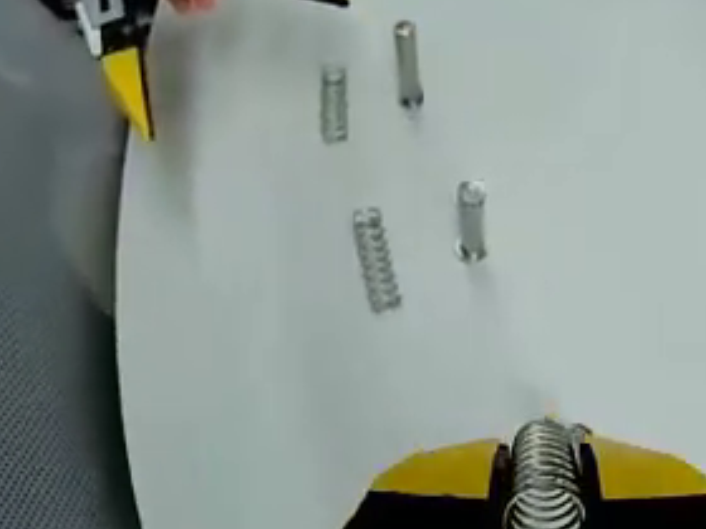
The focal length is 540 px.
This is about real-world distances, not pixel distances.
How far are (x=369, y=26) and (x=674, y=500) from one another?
0.35 meters

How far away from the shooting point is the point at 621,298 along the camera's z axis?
237 millimetres

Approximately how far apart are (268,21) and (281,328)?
0.24m

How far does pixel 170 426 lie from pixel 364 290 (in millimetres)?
127

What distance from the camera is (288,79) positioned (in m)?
0.34

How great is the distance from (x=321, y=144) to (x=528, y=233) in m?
0.13

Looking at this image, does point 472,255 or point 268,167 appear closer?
point 472,255

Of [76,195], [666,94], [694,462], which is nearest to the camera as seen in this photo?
[694,462]

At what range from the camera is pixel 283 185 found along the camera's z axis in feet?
1.00

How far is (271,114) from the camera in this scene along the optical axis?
1.085 ft

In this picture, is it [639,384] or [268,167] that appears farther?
[268,167]

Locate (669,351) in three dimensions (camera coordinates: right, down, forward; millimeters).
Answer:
(147, 45, 220)

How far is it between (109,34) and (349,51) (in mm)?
164

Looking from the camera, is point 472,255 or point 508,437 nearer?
point 508,437

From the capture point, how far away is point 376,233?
0.28 m

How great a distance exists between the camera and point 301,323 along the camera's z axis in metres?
0.27

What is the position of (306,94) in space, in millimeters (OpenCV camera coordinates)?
(-34, -106, 332)

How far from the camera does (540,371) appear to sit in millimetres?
232

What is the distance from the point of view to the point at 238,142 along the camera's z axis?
1.070 feet

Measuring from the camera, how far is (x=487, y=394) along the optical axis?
0.23m

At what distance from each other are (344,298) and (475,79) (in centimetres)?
15.9

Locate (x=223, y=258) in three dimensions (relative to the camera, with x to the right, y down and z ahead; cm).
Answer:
(-7.3, -0.2, 29.3)

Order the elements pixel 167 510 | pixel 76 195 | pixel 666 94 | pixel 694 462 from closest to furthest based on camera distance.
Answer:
pixel 694 462
pixel 167 510
pixel 666 94
pixel 76 195
